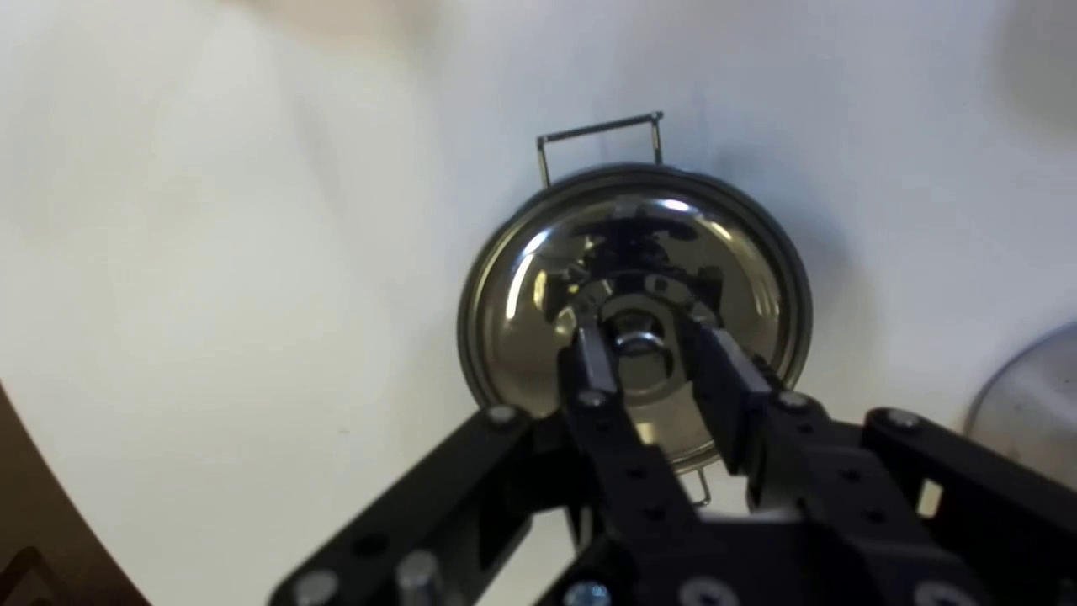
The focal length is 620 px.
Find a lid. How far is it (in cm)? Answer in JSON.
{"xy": [641, 238], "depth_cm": 17.3}
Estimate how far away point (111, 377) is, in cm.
23.8
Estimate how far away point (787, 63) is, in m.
0.175
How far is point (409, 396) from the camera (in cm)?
23.1
